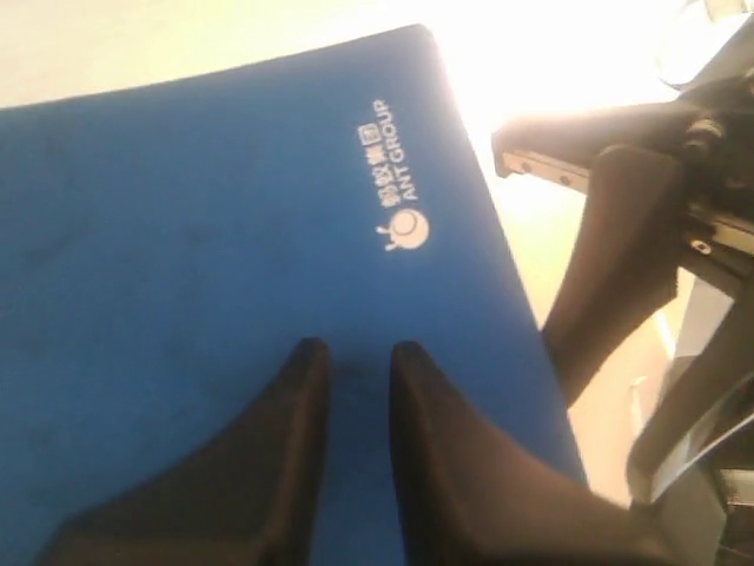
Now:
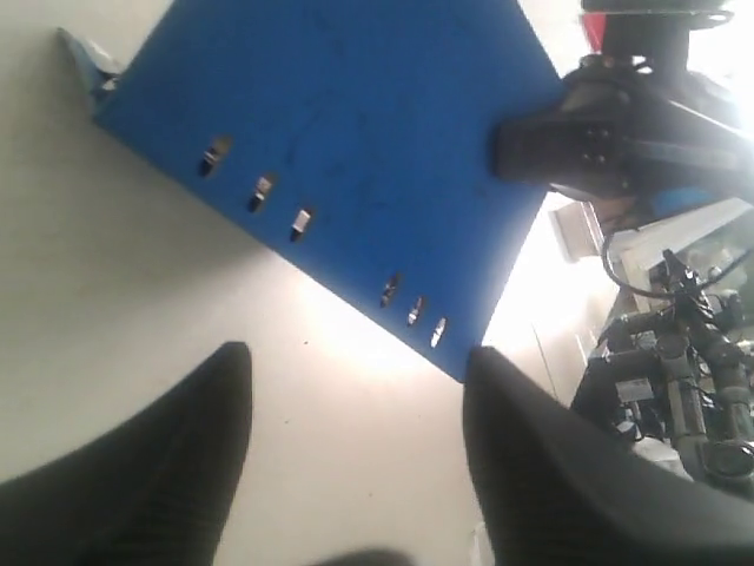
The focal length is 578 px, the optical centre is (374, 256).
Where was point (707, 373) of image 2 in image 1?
out of view
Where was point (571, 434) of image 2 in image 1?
on the gripper
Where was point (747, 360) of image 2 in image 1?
out of view
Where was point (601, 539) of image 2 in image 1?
on the gripper
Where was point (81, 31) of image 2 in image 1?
out of view
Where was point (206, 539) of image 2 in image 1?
on the gripper
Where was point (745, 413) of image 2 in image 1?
out of view
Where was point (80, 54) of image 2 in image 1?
out of view
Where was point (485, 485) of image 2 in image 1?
on the gripper
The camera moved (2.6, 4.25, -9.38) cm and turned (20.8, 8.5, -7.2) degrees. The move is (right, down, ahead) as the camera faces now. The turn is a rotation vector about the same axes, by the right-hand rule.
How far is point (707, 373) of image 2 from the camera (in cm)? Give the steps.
Match in image 1: out of view, so can't triangulate
Depth by eye ≈ 106.3 cm
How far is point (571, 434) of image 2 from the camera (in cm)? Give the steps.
Match in image 1: it moves with the camera, so can't triangulate
Depth by eye ≈ 8.2 cm
